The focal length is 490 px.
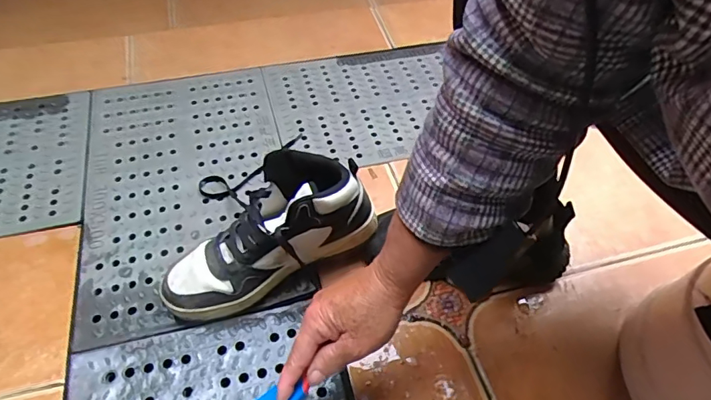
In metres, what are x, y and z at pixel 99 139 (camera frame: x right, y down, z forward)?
(-0.377, -0.089, 0.714)

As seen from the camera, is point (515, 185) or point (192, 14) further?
point (192, 14)

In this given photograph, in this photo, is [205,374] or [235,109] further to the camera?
[235,109]

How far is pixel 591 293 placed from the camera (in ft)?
2.02

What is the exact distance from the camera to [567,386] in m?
0.55

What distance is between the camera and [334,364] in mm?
421

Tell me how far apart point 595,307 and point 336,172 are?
0.36 meters

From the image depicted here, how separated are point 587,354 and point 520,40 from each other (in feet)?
1.43

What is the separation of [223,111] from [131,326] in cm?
34.3

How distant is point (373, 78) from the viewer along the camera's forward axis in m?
0.81

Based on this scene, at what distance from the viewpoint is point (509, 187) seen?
34.0 centimetres

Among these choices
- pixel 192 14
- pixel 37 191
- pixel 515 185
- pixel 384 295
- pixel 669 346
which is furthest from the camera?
pixel 192 14

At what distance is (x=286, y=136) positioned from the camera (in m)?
0.74

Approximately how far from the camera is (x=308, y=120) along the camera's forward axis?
0.76 metres

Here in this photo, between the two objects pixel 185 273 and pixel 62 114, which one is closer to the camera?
pixel 185 273

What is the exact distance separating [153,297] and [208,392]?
13.9 centimetres

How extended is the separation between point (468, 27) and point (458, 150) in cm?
8.1

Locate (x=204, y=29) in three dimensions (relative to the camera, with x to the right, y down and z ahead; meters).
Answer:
(-0.249, -0.283, 0.802)

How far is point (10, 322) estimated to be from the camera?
553 mm

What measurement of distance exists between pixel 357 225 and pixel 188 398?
26.2 cm

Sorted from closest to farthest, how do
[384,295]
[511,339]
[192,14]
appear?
[384,295], [511,339], [192,14]

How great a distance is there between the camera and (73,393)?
51.4cm

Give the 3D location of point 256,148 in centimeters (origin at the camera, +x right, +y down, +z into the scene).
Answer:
(-14.7, -7.6, 71.6)
